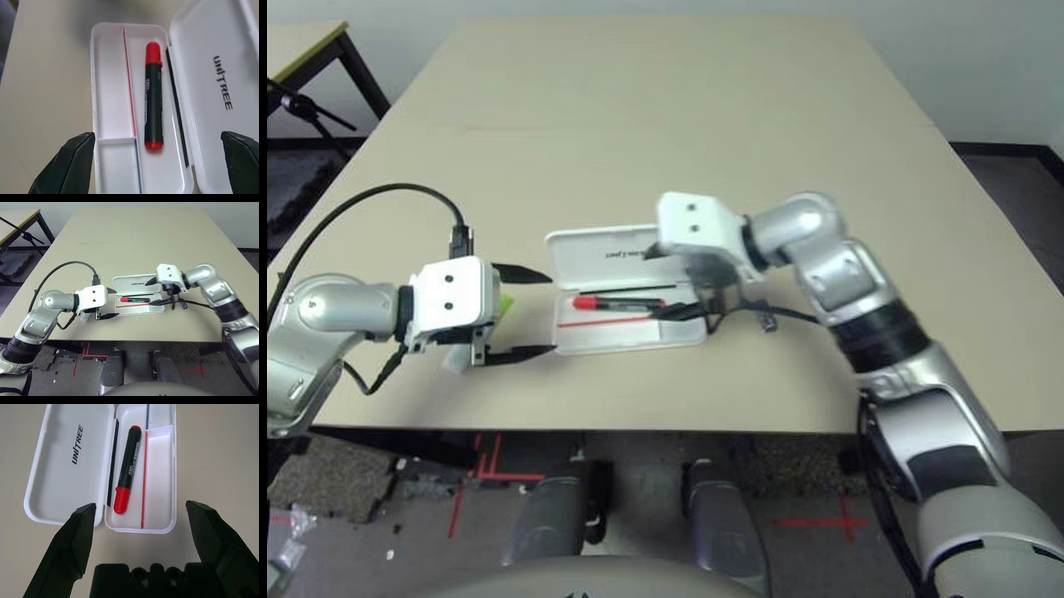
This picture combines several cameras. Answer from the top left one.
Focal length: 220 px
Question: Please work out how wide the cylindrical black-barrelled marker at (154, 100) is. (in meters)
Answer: 0.017m.

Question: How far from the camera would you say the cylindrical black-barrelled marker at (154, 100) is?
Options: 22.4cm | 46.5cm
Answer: 22.4cm

